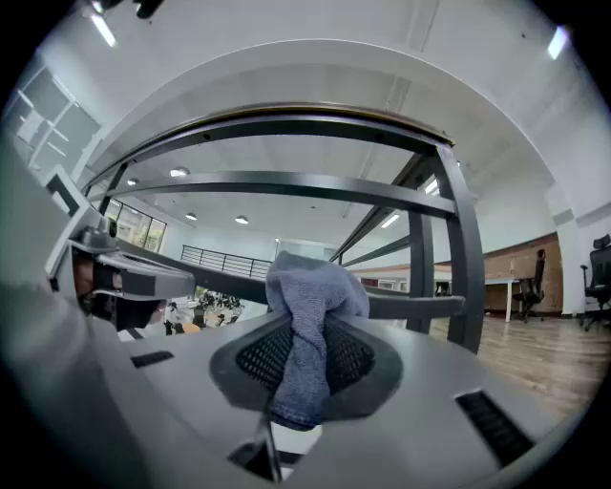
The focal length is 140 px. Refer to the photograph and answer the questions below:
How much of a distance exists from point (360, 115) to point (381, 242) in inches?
276.79

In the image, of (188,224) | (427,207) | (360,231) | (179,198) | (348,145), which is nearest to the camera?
(427,207)

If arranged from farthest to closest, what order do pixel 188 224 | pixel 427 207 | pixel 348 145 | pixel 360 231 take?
pixel 188 224 > pixel 348 145 > pixel 360 231 > pixel 427 207

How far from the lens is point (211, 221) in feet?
24.391

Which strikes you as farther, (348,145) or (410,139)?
(348,145)

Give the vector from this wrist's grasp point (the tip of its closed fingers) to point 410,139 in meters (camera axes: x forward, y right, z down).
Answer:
(0.144, 0.254, -0.292)

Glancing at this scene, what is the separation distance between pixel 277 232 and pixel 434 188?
20.886 feet

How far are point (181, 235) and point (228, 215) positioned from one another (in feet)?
10.526

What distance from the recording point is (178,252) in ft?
22.312

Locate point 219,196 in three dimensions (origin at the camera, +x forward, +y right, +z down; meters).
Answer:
(5.957, -3.983, -2.123)

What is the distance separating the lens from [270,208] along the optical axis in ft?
22.576

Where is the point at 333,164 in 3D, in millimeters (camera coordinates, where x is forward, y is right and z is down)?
(3829, 815, -2225)

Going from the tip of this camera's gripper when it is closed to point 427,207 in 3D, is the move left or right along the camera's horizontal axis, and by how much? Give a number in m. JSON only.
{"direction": "right", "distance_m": 0.238}

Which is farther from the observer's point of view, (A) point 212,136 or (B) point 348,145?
(B) point 348,145

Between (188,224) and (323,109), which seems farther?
(188,224)

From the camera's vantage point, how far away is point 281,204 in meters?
6.529

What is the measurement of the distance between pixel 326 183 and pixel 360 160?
4.109 meters

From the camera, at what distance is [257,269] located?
6.770m

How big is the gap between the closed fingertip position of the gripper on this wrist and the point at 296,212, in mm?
7014

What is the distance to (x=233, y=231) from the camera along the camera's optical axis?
745.1cm

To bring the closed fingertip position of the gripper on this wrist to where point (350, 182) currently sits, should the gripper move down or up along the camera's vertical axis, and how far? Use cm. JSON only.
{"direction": "up", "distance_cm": 15.5}

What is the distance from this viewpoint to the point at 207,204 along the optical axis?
21.519ft

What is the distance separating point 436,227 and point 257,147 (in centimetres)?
634.9

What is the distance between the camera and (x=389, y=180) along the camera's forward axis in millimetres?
3689

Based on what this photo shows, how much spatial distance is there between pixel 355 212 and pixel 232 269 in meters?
6.462

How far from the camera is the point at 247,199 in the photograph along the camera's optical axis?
6212mm

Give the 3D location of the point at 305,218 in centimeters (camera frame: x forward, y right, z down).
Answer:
(706.2, -1.3, -118.0)
